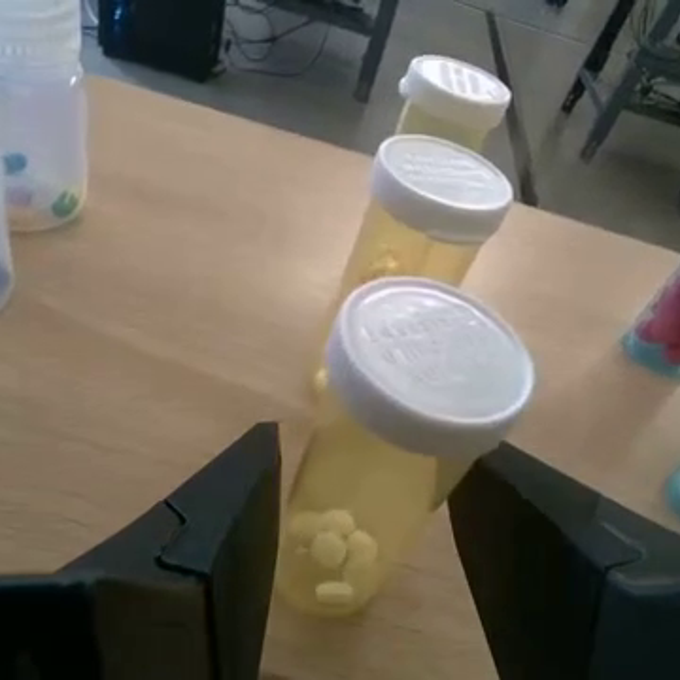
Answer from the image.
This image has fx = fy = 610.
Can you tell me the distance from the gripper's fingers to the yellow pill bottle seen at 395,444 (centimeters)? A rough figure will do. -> about 4 cm
